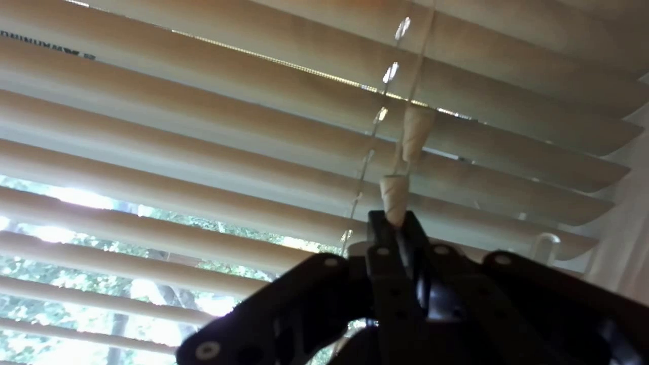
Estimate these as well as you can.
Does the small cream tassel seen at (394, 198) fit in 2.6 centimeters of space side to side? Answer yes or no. Yes.
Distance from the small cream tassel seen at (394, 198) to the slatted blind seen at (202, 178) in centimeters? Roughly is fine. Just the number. 9
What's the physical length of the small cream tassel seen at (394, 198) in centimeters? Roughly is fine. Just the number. 2
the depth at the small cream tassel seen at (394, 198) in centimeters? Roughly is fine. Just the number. 16
